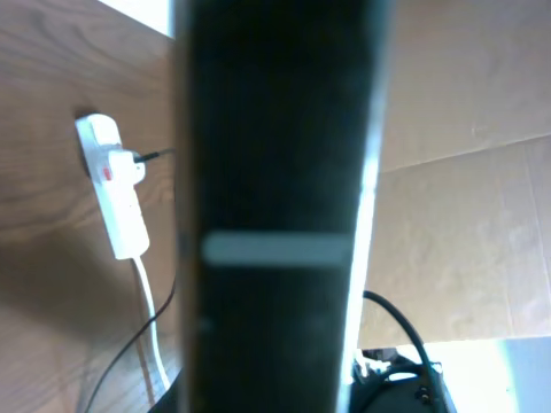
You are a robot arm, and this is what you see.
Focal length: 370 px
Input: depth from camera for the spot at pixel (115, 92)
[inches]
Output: That's 23.8 inches.
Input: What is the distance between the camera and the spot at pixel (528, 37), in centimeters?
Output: About 72.5 centimeters.
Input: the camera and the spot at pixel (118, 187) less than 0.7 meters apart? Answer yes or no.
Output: yes
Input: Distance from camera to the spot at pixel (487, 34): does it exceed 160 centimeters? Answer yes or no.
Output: no
